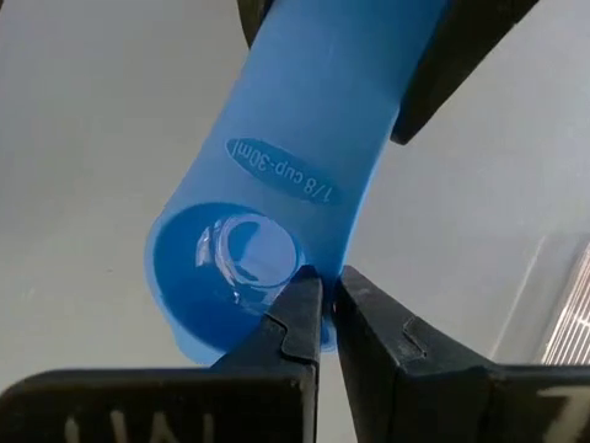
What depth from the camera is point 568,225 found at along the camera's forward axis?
211 millimetres

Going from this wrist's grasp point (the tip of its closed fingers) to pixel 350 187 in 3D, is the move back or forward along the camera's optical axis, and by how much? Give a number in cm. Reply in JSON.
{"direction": "back", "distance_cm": 2.8}

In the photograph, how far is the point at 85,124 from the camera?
8.47 inches

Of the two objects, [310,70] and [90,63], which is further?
[90,63]

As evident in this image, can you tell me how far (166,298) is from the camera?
10.3 cm

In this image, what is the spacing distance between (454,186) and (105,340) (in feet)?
0.661

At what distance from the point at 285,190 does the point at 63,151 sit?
183 millimetres

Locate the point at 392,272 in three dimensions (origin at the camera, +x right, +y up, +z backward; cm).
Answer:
(5.1, -2.7, -21.0)

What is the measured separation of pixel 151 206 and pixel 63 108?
7.2cm

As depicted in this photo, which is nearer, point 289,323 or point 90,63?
point 289,323

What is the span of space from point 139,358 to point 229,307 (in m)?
0.129

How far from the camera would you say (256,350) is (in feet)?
0.207

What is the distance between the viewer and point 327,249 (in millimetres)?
86

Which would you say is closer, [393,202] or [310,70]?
[310,70]

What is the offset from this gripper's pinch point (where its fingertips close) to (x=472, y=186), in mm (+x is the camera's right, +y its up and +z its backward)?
(84, 37, -103)

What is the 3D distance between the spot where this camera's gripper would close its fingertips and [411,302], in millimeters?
114

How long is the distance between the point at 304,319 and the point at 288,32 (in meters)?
0.056

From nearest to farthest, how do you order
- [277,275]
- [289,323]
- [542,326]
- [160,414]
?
[160,414]
[289,323]
[277,275]
[542,326]

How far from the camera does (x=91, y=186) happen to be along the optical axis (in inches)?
8.40

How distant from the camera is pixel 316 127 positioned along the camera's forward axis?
79mm

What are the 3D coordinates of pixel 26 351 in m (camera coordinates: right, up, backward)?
(-0.142, -0.069, -0.209)

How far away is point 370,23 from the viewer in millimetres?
75

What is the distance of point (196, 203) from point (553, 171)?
203 millimetres

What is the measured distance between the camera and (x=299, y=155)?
0.264 feet

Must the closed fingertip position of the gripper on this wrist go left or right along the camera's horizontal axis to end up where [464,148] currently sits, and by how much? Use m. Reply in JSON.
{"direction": "right", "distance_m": 0.080}

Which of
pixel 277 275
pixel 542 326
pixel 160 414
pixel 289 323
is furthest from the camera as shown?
pixel 542 326

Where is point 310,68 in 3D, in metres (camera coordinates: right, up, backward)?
(0.003, 0.030, -0.078)
